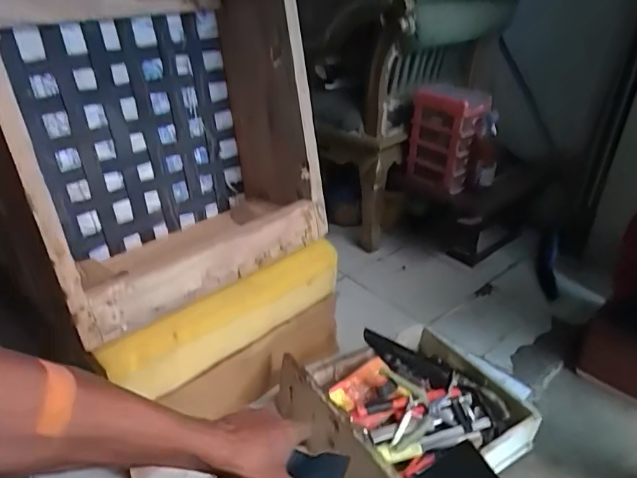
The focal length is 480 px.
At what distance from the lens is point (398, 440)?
0.869 metres

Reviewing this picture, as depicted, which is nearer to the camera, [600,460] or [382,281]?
[600,460]

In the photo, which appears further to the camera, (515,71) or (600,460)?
(515,71)

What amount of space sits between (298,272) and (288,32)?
1.657 feet

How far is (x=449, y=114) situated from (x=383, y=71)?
0.225 metres

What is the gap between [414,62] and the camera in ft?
4.841

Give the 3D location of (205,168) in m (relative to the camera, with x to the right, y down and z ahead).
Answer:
(-0.240, -0.149, 1.023)

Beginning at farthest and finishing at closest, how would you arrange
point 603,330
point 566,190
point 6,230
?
1. point 566,190
2. point 603,330
3. point 6,230

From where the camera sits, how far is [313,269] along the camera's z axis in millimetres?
987

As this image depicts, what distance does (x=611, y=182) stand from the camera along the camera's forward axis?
1.363 m

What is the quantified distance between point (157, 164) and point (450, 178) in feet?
2.712

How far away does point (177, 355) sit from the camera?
82.2 centimetres

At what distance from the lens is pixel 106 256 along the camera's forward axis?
908 mm

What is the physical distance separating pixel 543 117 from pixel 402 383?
1.039m

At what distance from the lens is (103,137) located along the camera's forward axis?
0.809m

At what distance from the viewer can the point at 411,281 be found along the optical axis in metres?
1.497

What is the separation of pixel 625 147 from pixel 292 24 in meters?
0.996

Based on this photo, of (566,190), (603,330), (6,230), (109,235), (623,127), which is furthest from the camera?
(566,190)

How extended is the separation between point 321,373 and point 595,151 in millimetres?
1079

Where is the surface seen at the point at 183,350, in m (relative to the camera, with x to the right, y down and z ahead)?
(-0.232, 0.192, 0.825)

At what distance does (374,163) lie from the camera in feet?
4.736

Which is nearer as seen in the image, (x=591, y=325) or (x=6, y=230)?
(x=6, y=230)

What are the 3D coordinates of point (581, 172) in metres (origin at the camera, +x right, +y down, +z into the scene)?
(0.822, -0.208, 1.502)
